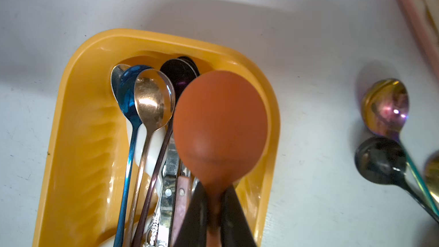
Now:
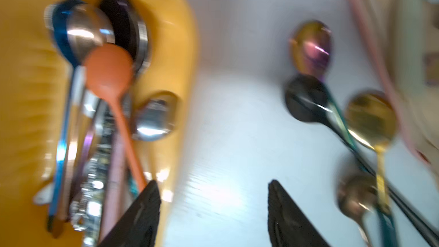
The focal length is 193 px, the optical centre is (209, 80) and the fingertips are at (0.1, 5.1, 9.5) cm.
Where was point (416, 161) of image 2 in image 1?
out of view
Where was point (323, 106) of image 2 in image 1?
[401, 169]
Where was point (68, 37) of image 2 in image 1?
[134, 102]
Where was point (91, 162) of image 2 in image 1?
[152, 223]
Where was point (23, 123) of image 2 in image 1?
[86, 182]
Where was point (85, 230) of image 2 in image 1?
out of view
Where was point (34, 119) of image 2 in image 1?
[95, 176]
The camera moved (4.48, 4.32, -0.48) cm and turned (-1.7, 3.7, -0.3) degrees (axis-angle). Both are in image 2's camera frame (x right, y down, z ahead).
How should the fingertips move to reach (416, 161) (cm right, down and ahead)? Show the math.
Same point in image 1: out of view, so can't triangulate
Depth by eye ≈ 18.4 cm
Right of the camera ≈ 19.8 cm
Down from the camera ≈ 7.2 cm
Offset = (right, down, depth) − fingertips = (19.8, 7.2, 18.4) − (0.1, 5.1, 9.5) = (19.7, 2.1, 8.9) cm
Is that point where the fingertips would close? no
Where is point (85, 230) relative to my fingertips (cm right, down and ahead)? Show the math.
Same point in image 1: out of view, so can't triangulate
Depth by eye ≈ 17.5 cm
Right of the camera ≈ -11.3 cm
Down from the camera ≈ 12.7 cm
Offset = (right, down, depth) − fingertips = (-11.3, 12.7, 17.5) − (0.1, 5.1, 9.5) = (-11.4, 7.6, 8.0) cm
Is that point where the fingertips would close? no
